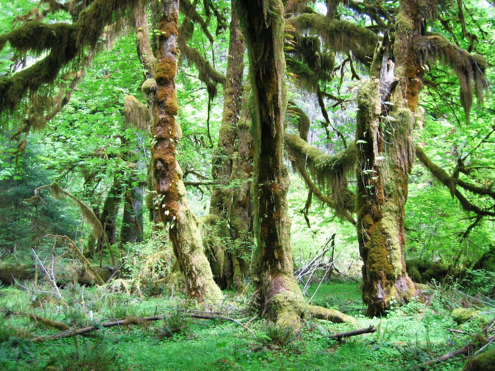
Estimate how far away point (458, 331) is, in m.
4.812
